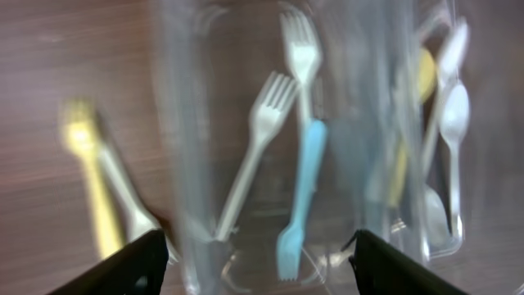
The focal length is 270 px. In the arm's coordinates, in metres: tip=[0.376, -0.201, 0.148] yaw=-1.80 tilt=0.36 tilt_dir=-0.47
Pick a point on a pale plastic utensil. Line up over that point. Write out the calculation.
Pale plastic utensil: pixel (273, 102)
Where the gripper would land: (246, 165)
Offset right in the picture ~ 0.025 m
Offset up in the picture ~ 0.059 m
Picture right, in the arm's axes = (cos(yaw), sin(yaw)) = (cos(-1.80), sin(-1.80)) = (-0.227, -0.974)
Picture up, in the arm's axes = (-sin(yaw), cos(yaw)) = (0.974, -0.227)
Move = offset right * picture right + offset up * picture up = 0.025 * (-0.227, -0.974) + 0.059 * (0.974, -0.227) = (0.052, -0.038) m
New position = tip + move = (0.376, -0.201) + (0.052, -0.038) = (0.428, -0.239) m
Distance to move = sqrt(0.052**2 + (-0.038)**2) = 0.064 m
Lined up before moving (within 0.02 m)? 0.064 >= 0.02, so no
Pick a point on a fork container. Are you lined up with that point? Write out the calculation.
Fork container: pixel (221, 46)
Where the gripper would land: (246, 165)
Offset right in the picture ~ -0.023 m
Offset up in the picture ~ 0.109 m
Picture right, in the arm's axes = (cos(yaw), sin(yaw)) = (cos(-1.80), sin(-1.80)) = (-0.227, -0.974)
Picture up, in the arm's axes = (-sin(yaw), cos(yaw)) = (0.974, -0.227)
Move = offset right * picture right + offset up * picture up = -0.023 * (-0.227, -0.974) + 0.109 * (0.974, -0.227) = (0.111, -0.002) m
New position = tip + move = (0.376, -0.201) + (0.111, -0.002) = (0.487, -0.203) m
Distance to move = sqrt(0.111**2 + (-0.002)**2) = 0.111 m
Lined up (within 0.02 m)? 0.111 >= 0.02, so no
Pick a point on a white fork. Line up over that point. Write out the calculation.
White fork: pixel (303, 50)
Where the gripper would land: (246, 165)
Offset right in the picture ~ 0.053 m
Offset up in the picture ~ 0.108 m
Picture right, in the arm's axes = (cos(yaw), sin(yaw)) = (cos(-1.80), sin(-1.80)) = (-0.227, -0.974)
Picture up, in the arm's axes = (-sin(yaw), cos(yaw)) = (0.974, -0.227)
Move = offset right * picture right + offset up * picture up = 0.053 * (-0.227, -0.974) + 0.108 * (0.974, -0.227) = (0.093, -0.076) m
New position = tip + move = (0.376, -0.201) + (0.093, -0.076) = (0.469, -0.277) m
Distance to move = sqrt(0.093**2 + (-0.076)**2) = 0.120 m
Lined up before moving (within 0.02 m)? 0.120 >= 0.02, so no
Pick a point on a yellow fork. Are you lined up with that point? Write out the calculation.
Yellow fork: pixel (83, 140)
Where the gripper would land: (246, 165)
Offset right in the picture ~ -0.146 m
Offset up in the picture ~ 0.024 m
Picture right, in the arm's axes = (cos(yaw), sin(yaw)) = (cos(-1.80), sin(-1.80)) = (-0.227, -0.974)
Picture up, in the arm's axes = (-sin(yaw), cos(yaw)) = (0.974, -0.227)
Move = offset right * picture right + offset up * picture up = -0.146 * (-0.227, -0.974) + 0.024 * (0.974, -0.227) = (0.057, 0.137) m
New position = tip + move = (0.376, -0.201) + (0.057, 0.137) = (0.433, -0.064) m
Distance to move = sqrt(0.057**2 + 0.137**2) = 0.148 m
Lined up (within 0.02 m)? 0.148 >= 0.02, so no
